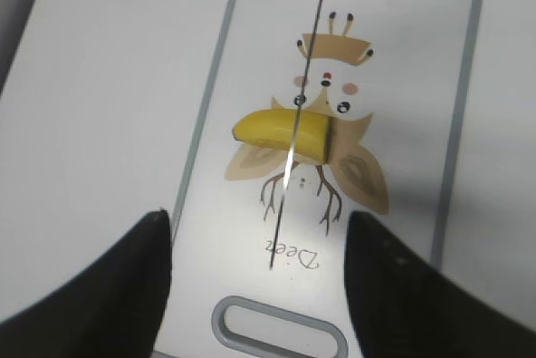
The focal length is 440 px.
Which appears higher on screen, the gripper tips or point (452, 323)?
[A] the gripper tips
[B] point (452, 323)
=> A
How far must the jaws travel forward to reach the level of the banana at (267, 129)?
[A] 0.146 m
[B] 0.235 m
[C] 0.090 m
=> B
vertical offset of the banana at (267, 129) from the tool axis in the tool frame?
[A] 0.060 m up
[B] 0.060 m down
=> B
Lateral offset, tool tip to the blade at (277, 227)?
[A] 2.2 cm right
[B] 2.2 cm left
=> A
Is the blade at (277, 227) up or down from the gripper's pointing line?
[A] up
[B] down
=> B
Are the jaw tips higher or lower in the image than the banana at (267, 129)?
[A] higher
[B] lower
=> B
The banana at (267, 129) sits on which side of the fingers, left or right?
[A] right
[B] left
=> A
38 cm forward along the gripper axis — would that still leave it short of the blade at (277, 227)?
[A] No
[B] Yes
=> A
